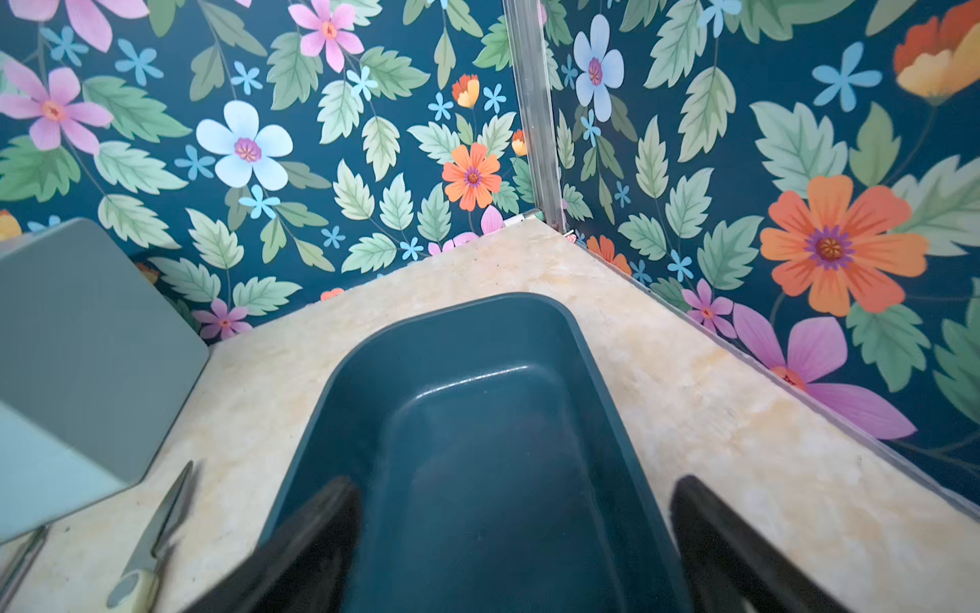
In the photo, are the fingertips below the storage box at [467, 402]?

Yes

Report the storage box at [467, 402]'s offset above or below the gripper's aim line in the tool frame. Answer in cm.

Down: 9.5 cm

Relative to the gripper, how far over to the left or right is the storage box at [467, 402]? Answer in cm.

Left: 2.2 cm

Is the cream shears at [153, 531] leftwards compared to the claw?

Yes

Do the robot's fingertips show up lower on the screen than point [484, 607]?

No

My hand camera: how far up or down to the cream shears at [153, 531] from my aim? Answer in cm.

Down: 14.7 cm

